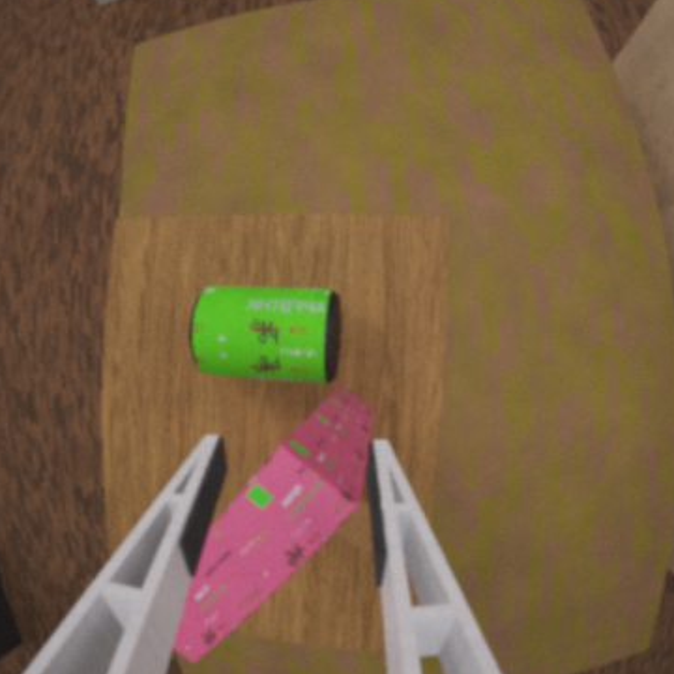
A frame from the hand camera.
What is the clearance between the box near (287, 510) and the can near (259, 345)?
0.7 centimeters
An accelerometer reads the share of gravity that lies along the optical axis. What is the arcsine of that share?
84°
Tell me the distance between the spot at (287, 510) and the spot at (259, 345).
17.4 centimeters
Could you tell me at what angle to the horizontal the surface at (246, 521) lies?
0°
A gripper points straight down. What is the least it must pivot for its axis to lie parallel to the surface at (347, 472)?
0°
